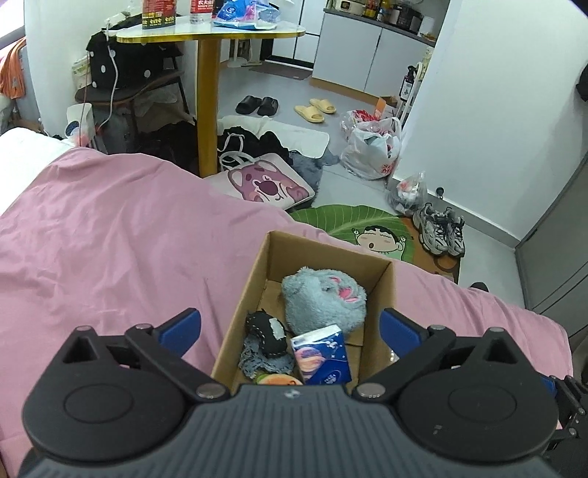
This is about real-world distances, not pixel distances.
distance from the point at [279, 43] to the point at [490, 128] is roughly 234.7 cm
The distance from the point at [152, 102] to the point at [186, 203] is 112.8 cm.
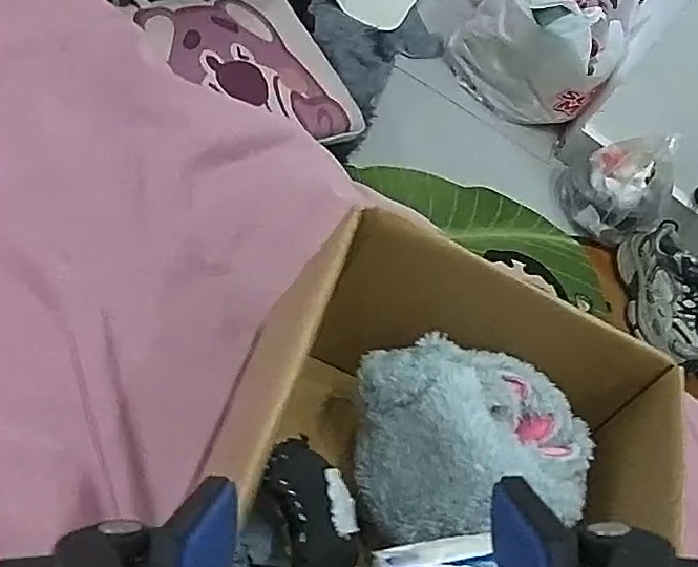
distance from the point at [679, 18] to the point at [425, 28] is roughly 47.3 cm
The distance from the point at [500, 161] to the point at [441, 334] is 101.1 cm.
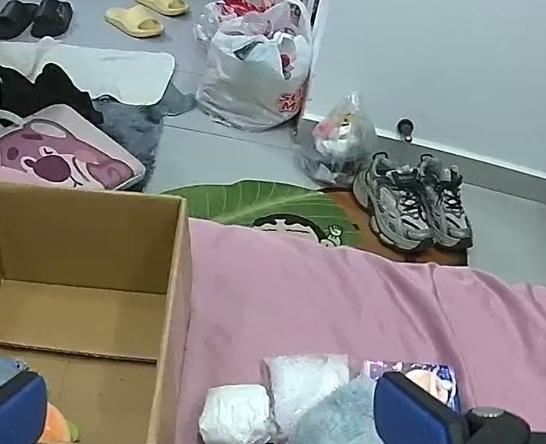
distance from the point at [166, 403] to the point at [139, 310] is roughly 14.1 cm
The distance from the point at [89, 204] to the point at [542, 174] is 137.6 cm.
